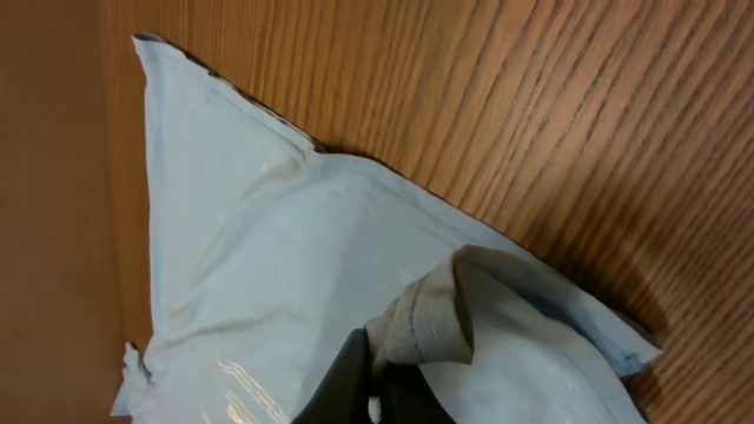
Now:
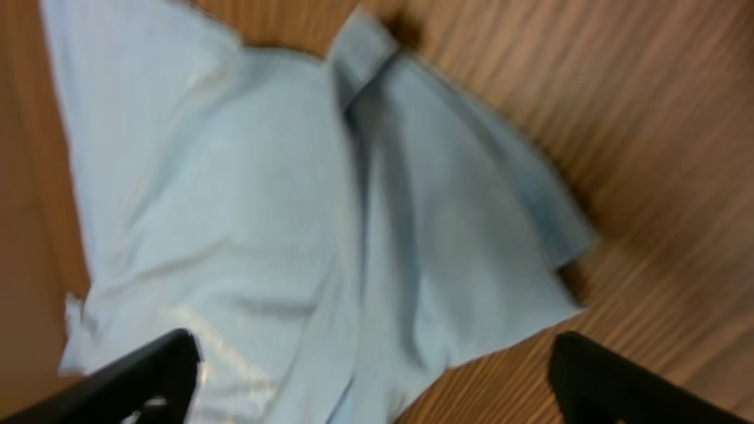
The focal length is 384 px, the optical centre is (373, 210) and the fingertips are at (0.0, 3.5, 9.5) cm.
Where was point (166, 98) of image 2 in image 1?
[240, 182]
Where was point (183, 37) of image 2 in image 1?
[259, 134]
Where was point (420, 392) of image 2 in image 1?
out of view
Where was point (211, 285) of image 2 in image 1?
[267, 347]
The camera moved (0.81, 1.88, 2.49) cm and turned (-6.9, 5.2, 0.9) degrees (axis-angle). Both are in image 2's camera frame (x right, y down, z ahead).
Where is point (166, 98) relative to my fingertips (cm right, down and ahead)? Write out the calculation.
Match in image 1: (240, 182)
Lens distortion: small
Corrected for the turn = (240, 182) rotated by (6.9, -5.2, -0.9) degrees = (196, 135)
Disparity in y = 135 − 98 = 37 px
Pixels from centre = 135 − 210 = -75 px
Depth = (focal length × move down − pixels from centre × move ahead) ÷ disparity = (384 × 1.88 − (-75) × 2.49) ÷ 37 = (721.92 − (-186.75)) ÷ 37 = 908.67 ÷ 37 = 24.6 cm
Right of the camera ≈ -13.4 cm
Down from the camera ≈ -7.3 cm
Offset = (right, down, depth) − fingertips = (-13.4, -7.3, 24.6) − (0.0, 3.5, 9.5) = (-13.4, -10.8, 15.1) cm
Would closing now pinch that exact spot? no
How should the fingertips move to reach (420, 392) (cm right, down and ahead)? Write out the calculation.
Match in image 1: out of view, so can't triangulate
Depth by eye ≈ 20.1 cm
Right of the camera = (x − centre x) × depth ÷ focal length = (420 − 373) × 20.1 ÷ 384 = 2.5 cm
Down from the camera = (y − centre y) × depth ÷ focal length = (392 − 210) × 20.1 ÷ 384 = 9.5 cm
Offset = (right, down, depth) − fingertips = (2.5, 9.5, 20.1) − (0.0, 3.5, 9.5) = (2.5, 6.0, 10.6) cm
Would closing now pinch that exact spot? no
